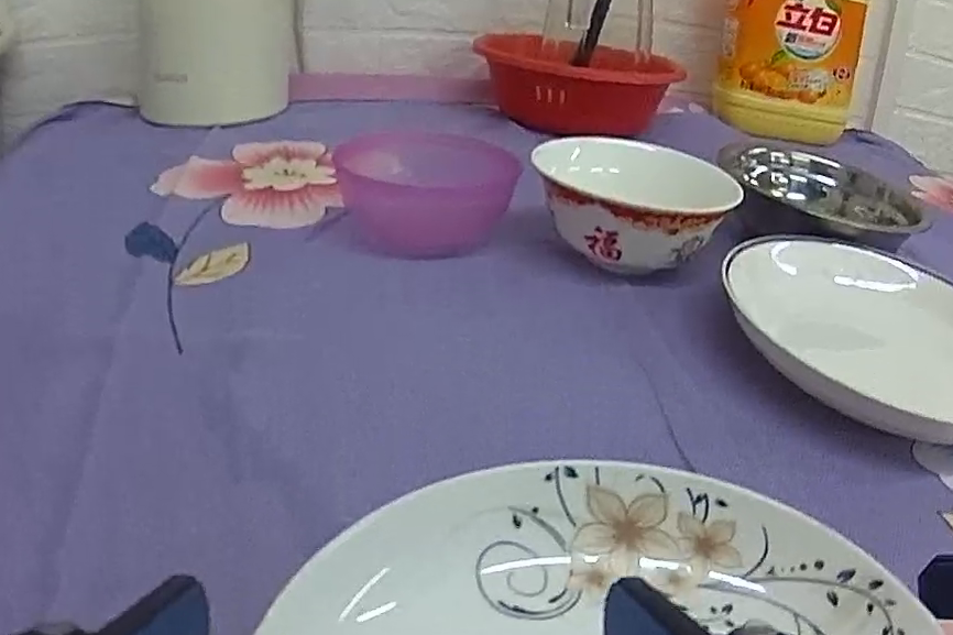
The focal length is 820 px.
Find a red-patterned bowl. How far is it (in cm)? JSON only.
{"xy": [631, 211], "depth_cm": 37.3}
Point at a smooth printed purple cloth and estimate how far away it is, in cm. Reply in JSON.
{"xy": [69, 431], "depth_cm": 28.1}
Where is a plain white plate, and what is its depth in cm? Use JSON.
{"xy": [884, 343], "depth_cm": 37.3}
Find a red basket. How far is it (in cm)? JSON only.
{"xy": [576, 79], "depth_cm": 60.1}
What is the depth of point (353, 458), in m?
0.281
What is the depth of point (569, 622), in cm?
21.5
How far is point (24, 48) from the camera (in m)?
0.678
